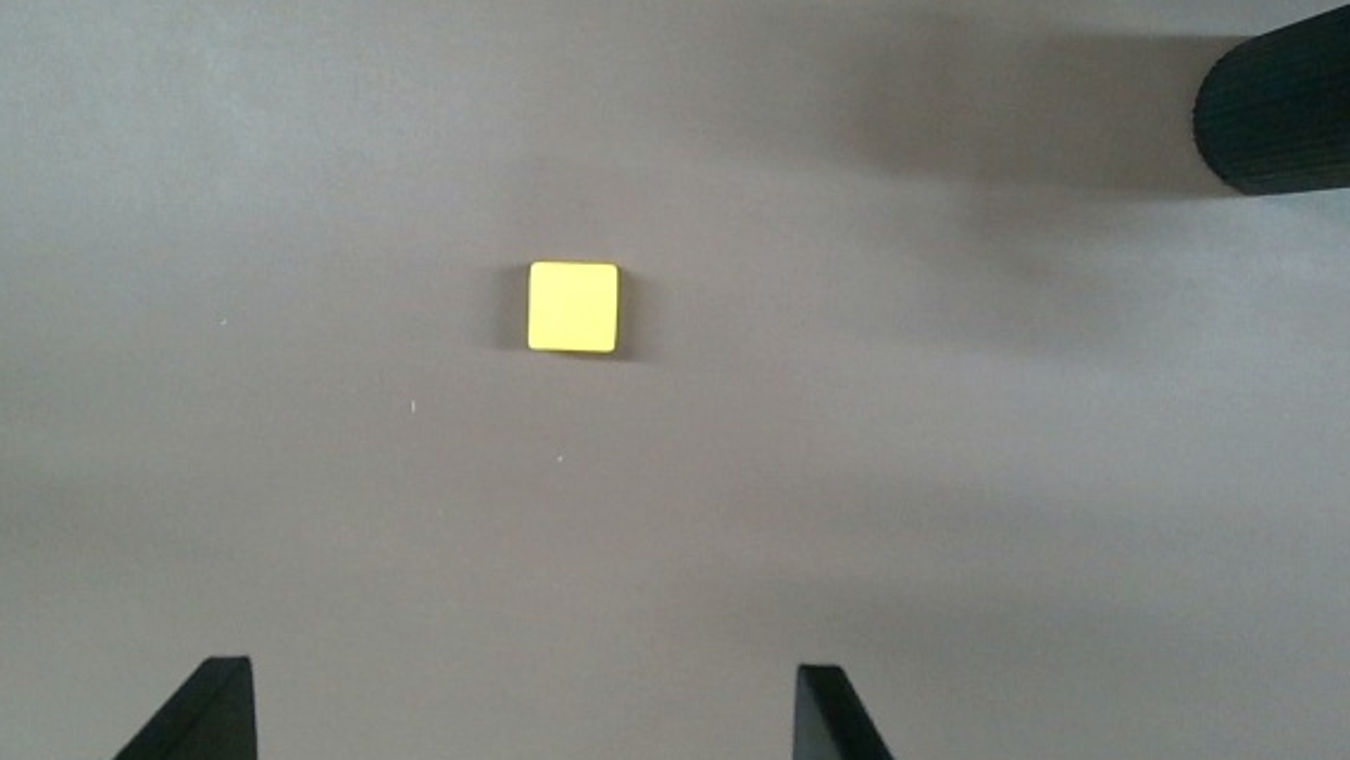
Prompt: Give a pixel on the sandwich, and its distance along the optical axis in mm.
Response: No sandwich in view, so I can't say.

Prompt: At which pixel can you see the block, and how far away, in mm?
Response: [575, 306], 522 millimetres

